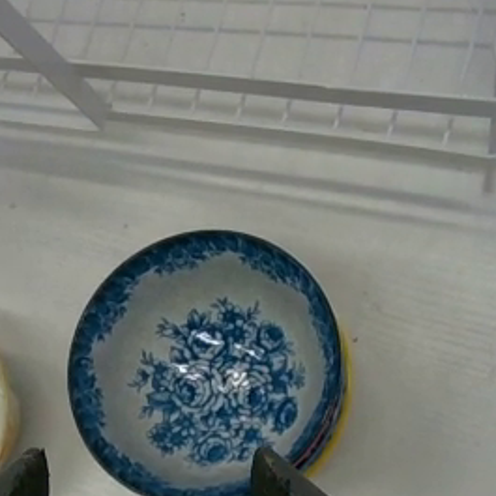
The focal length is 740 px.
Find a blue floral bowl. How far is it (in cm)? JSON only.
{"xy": [206, 360], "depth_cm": 34.2}
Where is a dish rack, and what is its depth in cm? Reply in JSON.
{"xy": [369, 23], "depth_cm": 40.6}
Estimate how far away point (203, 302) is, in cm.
33.9
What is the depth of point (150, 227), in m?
0.437
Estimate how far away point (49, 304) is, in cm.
45.6
